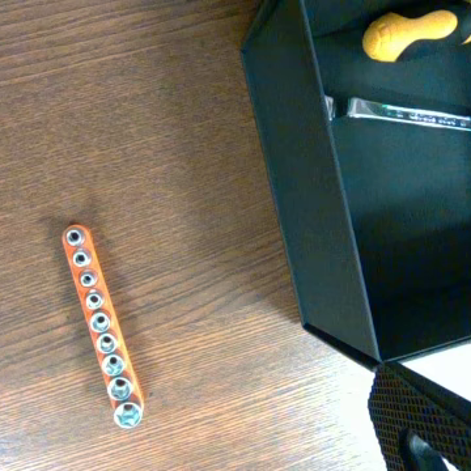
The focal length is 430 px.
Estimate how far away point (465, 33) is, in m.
0.25
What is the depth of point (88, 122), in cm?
25.7
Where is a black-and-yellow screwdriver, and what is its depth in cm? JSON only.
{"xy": [432, 26], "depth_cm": 24.0}
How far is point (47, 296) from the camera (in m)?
0.26
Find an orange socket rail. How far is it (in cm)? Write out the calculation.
Position in the image: (77, 242)
Endpoints: (74, 225), (134, 425)
Apparent size = √((134 - 74)² + (425 - 225)²) = 209 px
Real size ≈ 11.9 cm
Depth = focal length · real size / apparent size = 430 · 11.9 / 209 = 24.5 cm
